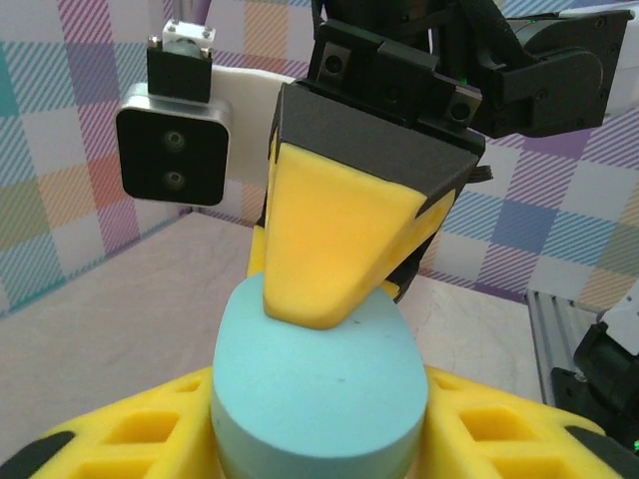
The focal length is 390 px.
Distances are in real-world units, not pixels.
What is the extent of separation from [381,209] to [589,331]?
44.8 cm

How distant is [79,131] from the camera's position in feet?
2.021

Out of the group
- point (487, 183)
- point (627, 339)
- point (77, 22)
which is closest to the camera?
point (627, 339)

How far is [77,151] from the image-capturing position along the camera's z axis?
62.0 cm

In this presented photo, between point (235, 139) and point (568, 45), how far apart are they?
16.9 centimetres

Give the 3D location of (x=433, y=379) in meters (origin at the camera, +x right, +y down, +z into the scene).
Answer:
(0.023, 0.027, 0.075)

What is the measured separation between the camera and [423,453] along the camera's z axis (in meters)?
0.066

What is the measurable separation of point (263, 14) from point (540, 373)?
74.6 cm

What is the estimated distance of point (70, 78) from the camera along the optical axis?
1.907ft

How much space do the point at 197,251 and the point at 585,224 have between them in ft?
2.250

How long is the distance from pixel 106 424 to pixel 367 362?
0.044 metres

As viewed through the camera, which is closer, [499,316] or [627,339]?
[627,339]

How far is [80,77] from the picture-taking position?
0.595 meters

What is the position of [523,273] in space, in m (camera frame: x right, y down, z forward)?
(0.391, 0.062, 0.725)

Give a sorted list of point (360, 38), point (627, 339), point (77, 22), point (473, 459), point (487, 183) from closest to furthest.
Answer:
1. point (473, 459)
2. point (360, 38)
3. point (627, 339)
4. point (77, 22)
5. point (487, 183)

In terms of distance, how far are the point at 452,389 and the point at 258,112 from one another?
131 millimetres

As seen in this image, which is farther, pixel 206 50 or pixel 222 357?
pixel 206 50

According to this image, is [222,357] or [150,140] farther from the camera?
[150,140]

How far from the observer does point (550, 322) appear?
648mm

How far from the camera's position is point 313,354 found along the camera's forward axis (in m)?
0.069

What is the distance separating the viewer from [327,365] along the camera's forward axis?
0.067 metres

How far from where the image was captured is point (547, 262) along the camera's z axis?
703 mm

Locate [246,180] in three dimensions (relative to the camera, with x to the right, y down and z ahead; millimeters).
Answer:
(-31, -28, 182)
